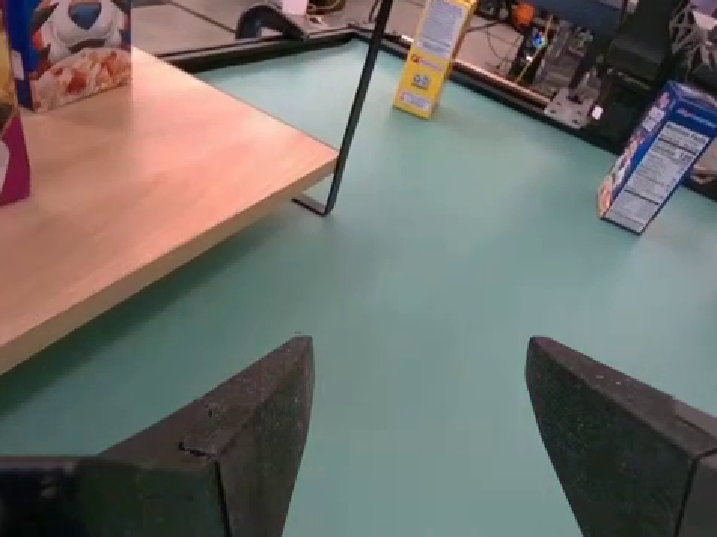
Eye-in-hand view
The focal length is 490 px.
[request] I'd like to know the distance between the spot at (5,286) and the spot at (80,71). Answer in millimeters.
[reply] 144mm
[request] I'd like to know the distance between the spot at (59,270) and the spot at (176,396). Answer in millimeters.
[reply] 67mm
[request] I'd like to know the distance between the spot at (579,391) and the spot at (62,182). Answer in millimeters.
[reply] 224mm
